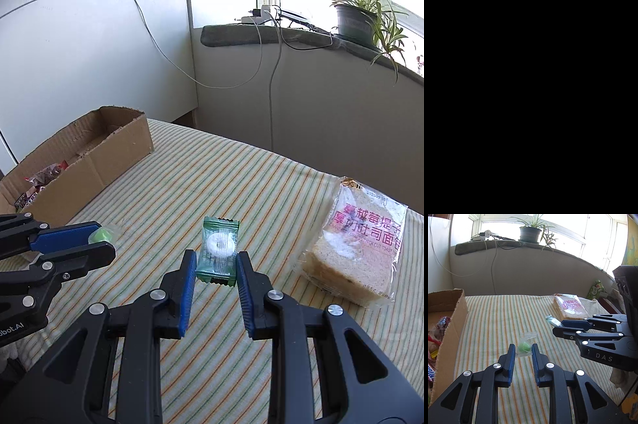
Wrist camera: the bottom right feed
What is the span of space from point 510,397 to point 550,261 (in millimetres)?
710

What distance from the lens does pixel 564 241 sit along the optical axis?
1.13 m

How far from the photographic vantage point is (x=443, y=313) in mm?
190

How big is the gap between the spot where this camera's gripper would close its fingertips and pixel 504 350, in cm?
6.2

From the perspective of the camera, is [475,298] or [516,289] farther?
[516,289]

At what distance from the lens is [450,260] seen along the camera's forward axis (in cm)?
37.3

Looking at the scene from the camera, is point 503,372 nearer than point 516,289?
Yes

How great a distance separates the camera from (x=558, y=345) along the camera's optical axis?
0.21 m

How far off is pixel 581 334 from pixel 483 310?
0.23 meters

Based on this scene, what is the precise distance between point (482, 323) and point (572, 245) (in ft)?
5.68

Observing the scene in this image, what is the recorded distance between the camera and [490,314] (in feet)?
0.76

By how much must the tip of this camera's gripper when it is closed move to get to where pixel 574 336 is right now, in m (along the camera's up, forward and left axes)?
(0.013, 0.000, -0.072)

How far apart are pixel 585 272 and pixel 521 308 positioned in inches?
29.75

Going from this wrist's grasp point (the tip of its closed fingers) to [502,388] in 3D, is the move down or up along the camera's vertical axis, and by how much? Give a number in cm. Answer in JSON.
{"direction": "down", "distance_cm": 6.8}

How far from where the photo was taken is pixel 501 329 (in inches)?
8.14

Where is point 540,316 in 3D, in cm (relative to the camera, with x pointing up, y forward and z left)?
(0.9, 27.0, -2.0)

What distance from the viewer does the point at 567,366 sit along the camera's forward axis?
172 millimetres

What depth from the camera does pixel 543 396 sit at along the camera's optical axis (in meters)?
0.12

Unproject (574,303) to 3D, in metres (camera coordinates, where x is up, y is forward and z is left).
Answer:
(0.049, 0.284, -0.126)

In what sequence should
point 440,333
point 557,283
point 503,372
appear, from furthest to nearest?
point 557,283, point 440,333, point 503,372

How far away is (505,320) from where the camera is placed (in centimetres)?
23.0

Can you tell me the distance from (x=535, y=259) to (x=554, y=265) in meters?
0.15

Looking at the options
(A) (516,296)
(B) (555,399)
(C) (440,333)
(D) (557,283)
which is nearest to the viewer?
(B) (555,399)

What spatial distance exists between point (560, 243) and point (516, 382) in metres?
1.67

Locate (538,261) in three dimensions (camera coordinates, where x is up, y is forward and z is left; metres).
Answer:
(0.372, 0.563, -0.044)

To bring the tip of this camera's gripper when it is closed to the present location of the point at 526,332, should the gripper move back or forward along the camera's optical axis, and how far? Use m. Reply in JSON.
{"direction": "forward", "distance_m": 0.089}
